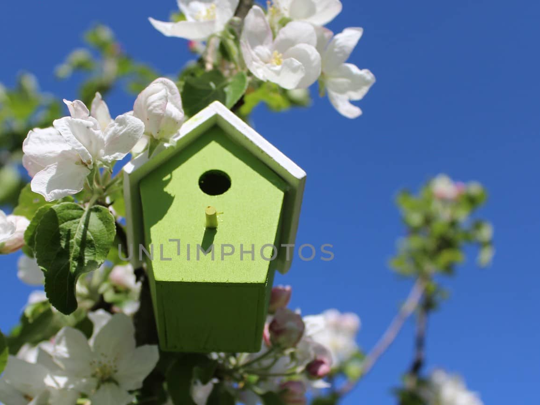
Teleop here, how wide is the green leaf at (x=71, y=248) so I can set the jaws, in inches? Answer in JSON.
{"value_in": 1.2}
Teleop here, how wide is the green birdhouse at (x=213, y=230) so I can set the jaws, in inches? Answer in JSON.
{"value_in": 2.2}
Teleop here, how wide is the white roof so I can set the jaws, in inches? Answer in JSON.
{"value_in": 2.5}
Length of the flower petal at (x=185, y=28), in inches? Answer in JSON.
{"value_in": 1.0}
